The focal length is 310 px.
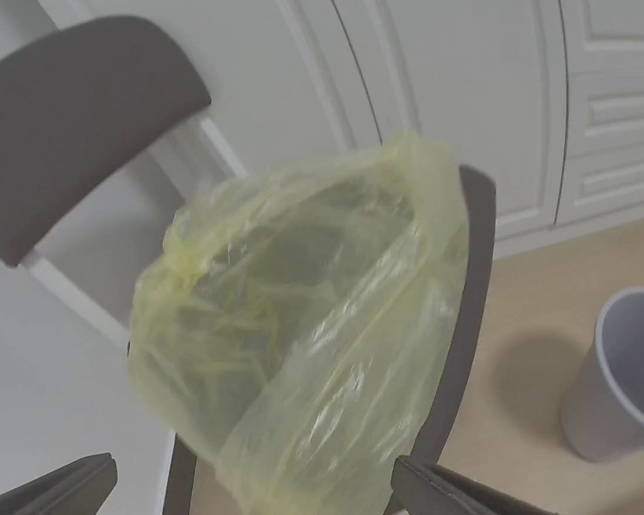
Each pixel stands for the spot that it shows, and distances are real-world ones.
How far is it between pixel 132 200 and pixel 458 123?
0.731 meters

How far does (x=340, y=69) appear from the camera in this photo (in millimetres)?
475

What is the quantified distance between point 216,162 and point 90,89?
26.9cm

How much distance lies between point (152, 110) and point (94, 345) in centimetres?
44.4

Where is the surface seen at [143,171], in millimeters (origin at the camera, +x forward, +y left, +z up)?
(719, 455, 243)

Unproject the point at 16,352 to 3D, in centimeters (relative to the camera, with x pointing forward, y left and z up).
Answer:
(31.5, 47.7, -13.4)

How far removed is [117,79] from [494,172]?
2.240 ft

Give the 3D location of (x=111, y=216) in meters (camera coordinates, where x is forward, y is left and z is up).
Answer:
(0.602, 0.474, 0.111)

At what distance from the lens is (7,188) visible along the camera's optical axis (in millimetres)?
217

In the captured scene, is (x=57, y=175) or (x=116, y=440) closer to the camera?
(x=57, y=175)

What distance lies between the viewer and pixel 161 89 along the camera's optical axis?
37.1cm

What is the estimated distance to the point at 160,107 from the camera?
0.372 meters

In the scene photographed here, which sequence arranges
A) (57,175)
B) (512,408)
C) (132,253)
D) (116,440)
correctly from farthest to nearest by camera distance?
(132,253) > (512,408) > (116,440) > (57,175)

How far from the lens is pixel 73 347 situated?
42.4 cm

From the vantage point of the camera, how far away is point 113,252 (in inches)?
23.18

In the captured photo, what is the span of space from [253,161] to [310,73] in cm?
18.5

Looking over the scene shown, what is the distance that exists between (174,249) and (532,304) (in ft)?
2.525

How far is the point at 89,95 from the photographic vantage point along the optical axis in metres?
0.288

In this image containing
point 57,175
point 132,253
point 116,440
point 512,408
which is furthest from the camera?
point 132,253

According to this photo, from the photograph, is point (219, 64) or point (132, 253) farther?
point (132, 253)

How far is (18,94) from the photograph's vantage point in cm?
21.6

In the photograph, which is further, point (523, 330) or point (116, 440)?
point (523, 330)

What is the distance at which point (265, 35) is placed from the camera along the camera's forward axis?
426mm
